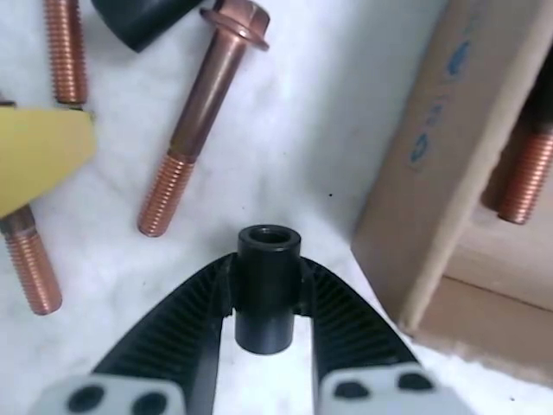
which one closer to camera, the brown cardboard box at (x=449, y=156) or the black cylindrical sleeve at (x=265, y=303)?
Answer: brown cardboard box
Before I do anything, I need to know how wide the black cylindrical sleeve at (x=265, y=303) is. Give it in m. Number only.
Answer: 0.019
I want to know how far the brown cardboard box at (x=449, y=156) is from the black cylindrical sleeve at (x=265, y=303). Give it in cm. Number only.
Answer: 6.7
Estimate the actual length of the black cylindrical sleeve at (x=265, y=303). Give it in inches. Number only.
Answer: 1.6
